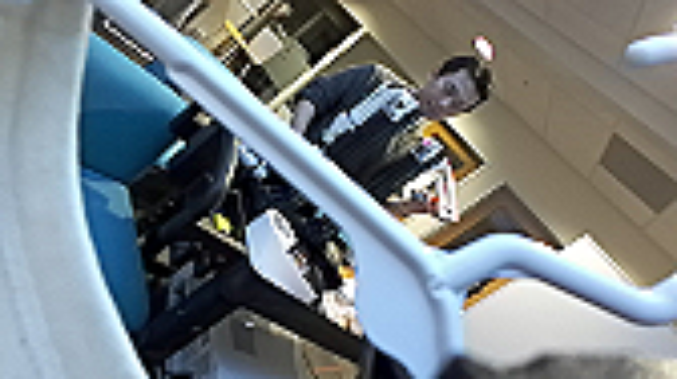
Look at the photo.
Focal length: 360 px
If I'm looking through this camera, how far away is the spot at (x=175, y=114)?
about 1.054 m
distance from camera to the spot at (x=159, y=90)?
about 1.010 m
Please give distance of the spot at (x=175, y=114) from the spot at (x=159, y=90).
about 0.077 m
